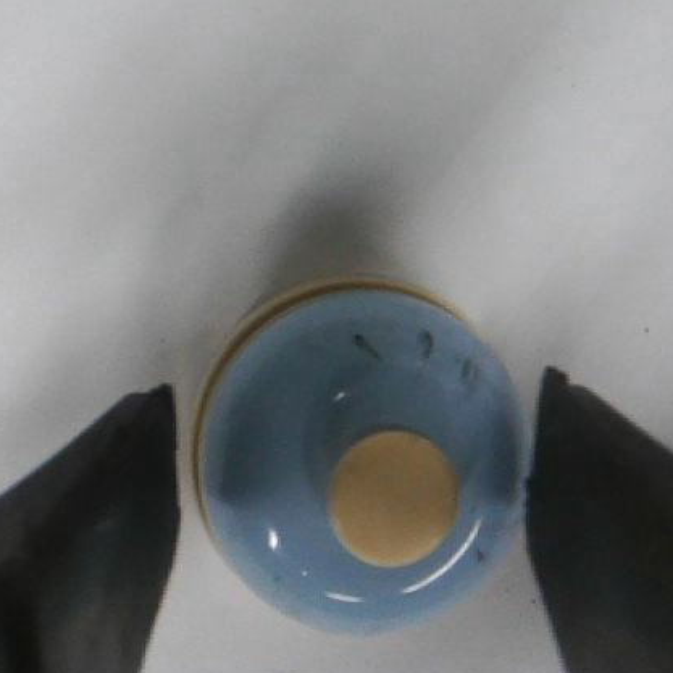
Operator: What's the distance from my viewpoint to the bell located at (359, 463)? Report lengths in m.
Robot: Depth: 0.116 m.
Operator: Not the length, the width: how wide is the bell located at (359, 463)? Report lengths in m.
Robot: It's about 0.055 m across.
